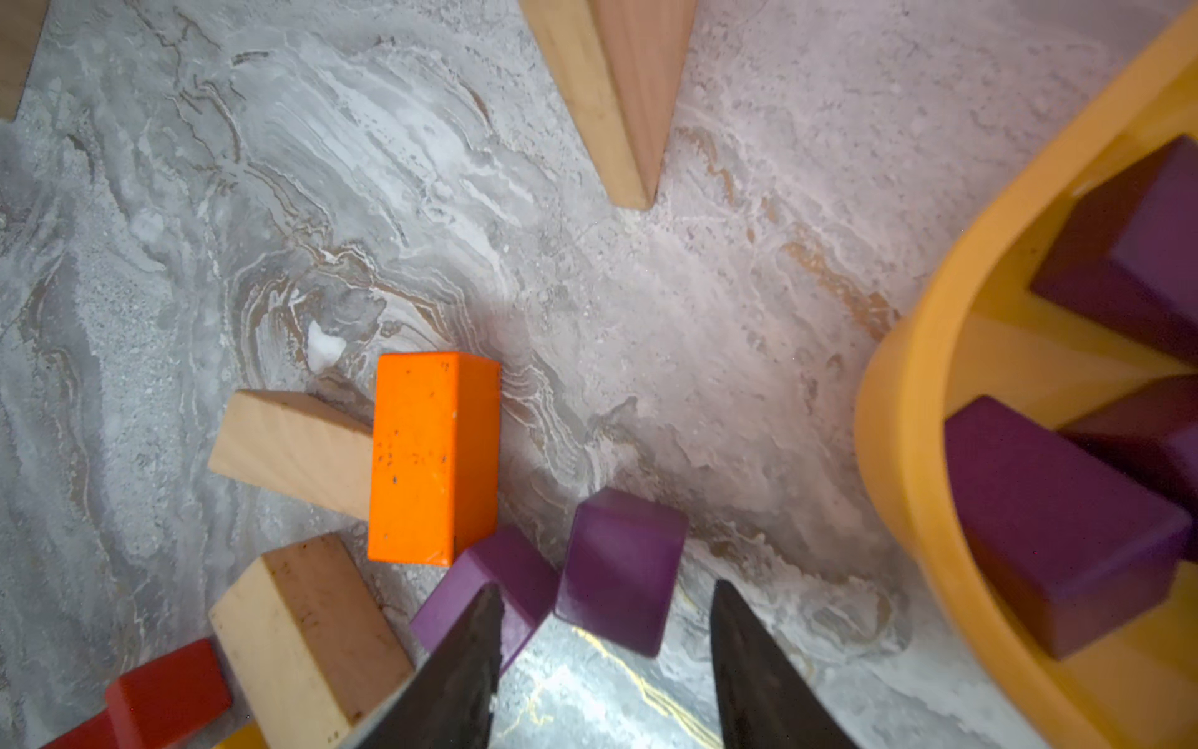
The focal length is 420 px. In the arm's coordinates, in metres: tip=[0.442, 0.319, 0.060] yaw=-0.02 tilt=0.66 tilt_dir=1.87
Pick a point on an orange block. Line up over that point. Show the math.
Orange block: at (434, 464)
Going straight down, the gripper lands at: (616, 583)
Error right in the picture ~ -0.054 m
Error up in the picture ~ 0.027 m
Picture right, in the arm's axes = (cos(yaw), sin(yaw)) = (cos(-0.02), sin(-0.02)) = (1.000, -0.020)
Picture up, in the arm's axes = (-sin(yaw), cos(yaw)) = (0.020, 1.000)
Move = error right * picture right + error up * picture up = -0.054 * (1.000, -0.020) + 0.027 * (0.020, 1.000) = (-0.053, 0.028) m
New position = tip + move = (0.442, 0.319) + (-0.053, 0.028) = (0.389, 0.347) m
Length of the move = sqrt((-0.053)**2 + 0.028**2) = 0.060 m
Lined up already (within 0.02 m)? 0.060 >= 0.02, so no
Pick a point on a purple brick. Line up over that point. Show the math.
Purple brick: at (505, 560)
Going straight down, the gripper lands at: (616, 583)
Error right in the picture ~ -0.035 m
Error up in the picture ~ 0.000 m
Picture right, in the arm's axes = (cos(yaw), sin(yaw)) = (cos(-0.02), sin(-0.02)) = (1.000, -0.020)
Picture up, in the arm's axes = (-sin(yaw), cos(yaw)) = (0.020, 1.000)
Move = error right * picture right + error up * picture up = -0.035 * (1.000, -0.020) + 0.000 * (0.020, 1.000) = (-0.035, 0.001) m
New position = tip + move = (0.442, 0.319) + (-0.035, 0.001) = (0.407, 0.320) m
Length of the move = sqrt((-0.035)**2 + 0.001**2) = 0.035 m
Lined up already (within 0.02 m)? 0.035 >= 0.02, so no
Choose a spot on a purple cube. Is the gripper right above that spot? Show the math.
Purple cube: at (629, 534)
Going straight down, the gripper lands at: (616, 583)
Error right in the picture ~ 0.004 m
Error up in the picture ~ 0.011 m
Picture right, in the arm's axes = (cos(yaw), sin(yaw)) = (cos(-0.02), sin(-0.02)) = (1.000, -0.020)
Picture up, in the arm's axes = (-sin(yaw), cos(yaw)) = (0.020, 1.000)
Move = error right * picture right + error up * picture up = 0.004 * (1.000, -0.020) + 0.011 * (0.020, 1.000) = (0.004, 0.011) m
New position = tip + move = (0.442, 0.319) + (0.004, 0.011) = (0.446, 0.330) m
Length of the move = sqrt(0.004**2 + 0.011**2) = 0.012 m
Lined up (within 0.02 m)? 0.012 < 0.02, so yes
